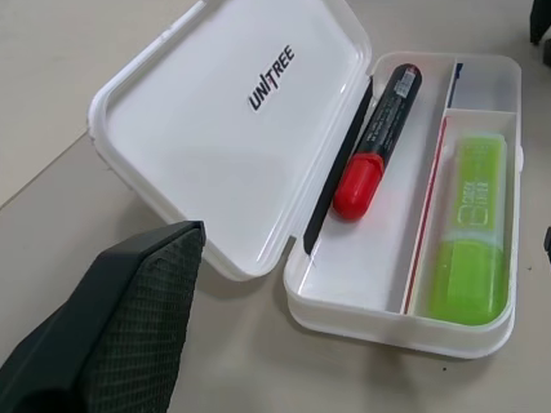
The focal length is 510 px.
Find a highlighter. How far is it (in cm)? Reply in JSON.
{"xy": [467, 294], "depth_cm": 18.3}
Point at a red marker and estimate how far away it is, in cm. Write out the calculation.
Pixel: (367, 165)
Endpoints: (362, 134), (393, 148)
Size in the image = sqrt((393 - 362)^2 + (148 - 134)^2) = 34 px
Real size ≈ 1.7 cm
Depth = focal length * real size / size in the image = 510 * 1.7 / 34 = 25.5 cm
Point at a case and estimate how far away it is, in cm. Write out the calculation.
Pixel: (230, 124)
Endpoints: (150, 44), (517, 256)
Size in the image = sqrt((517 - 150)^2 + (256 - 44)^2) = 424 px
Real size ≈ 15.8 cm
Depth = focal length * real size / size in the image = 510 * 15.8 / 424 = 19.0 cm
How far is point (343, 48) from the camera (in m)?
0.304
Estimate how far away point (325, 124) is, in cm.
26.5
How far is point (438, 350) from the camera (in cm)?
18.2
